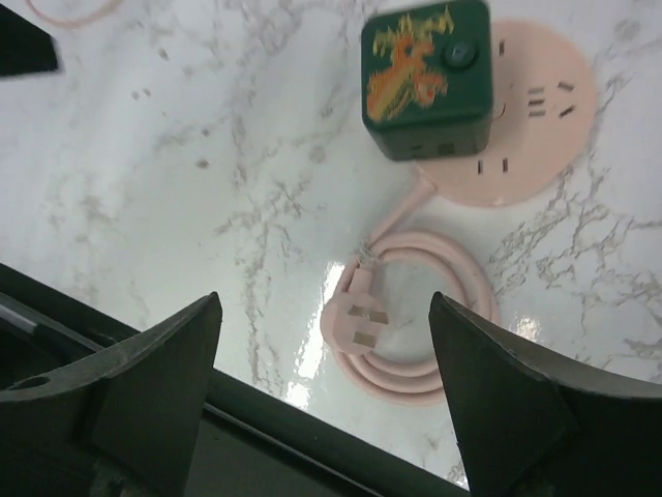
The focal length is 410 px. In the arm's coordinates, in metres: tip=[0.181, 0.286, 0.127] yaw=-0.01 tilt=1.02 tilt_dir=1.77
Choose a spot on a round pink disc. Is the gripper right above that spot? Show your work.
Round pink disc: pixel (545, 98)
Spot straight below the gripper: (378, 302)
Gap right in the picture ≈ 0.095 m
Gap up in the picture ≈ 0.107 m
Picture right, in the arm's axes = (cos(yaw), sin(yaw)) = (cos(-0.01), sin(-0.01)) = (1.000, -0.010)
Picture up, in the arm's axes = (-sin(yaw), cos(yaw)) = (0.010, 1.000)
Move = gap right × picture right + gap up × picture up = 0.095 × (1.000, -0.010) + 0.107 × (0.010, 1.000) = (0.096, 0.106) m
New position = tip + move = (0.181, 0.286) + (0.096, 0.106) = (0.277, 0.392) m
Distance to move = √(0.096² + 0.106²) = 0.143 m
Lined up (within 0.02 m)? 0.143 ≥ 0.02, so no
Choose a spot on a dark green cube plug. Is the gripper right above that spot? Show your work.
Dark green cube plug: pixel (426, 56)
Spot straight below the gripper: (378, 302)
Gap right in the picture ≈ 0.038 m
Gap up in the picture ≈ 0.106 m
Picture right, in the arm's axes = (cos(yaw), sin(yaw)) = (cos(-0.01), sin(-0.01)) = (1.000, -0.010)
Picture up, in the arm's axes = (-sin(yaw), cos(yaw)) = (0.010, 1.000)
Move = gap right × picture right + gap up × picture up = 0.038 × (1.000, -0.010) + 0.106 × (0.010, 1.000) = (0.039, 0.106) m
New position = tip + move = (0.181, 0.286) + (0.039, 0.106) = (0.220, 0.392) m
Distance to move = √(0.039² + 0.106²) = 0.113 m
Lined up (within 0.02 m)? 0.113 ≥ 0.02, so no
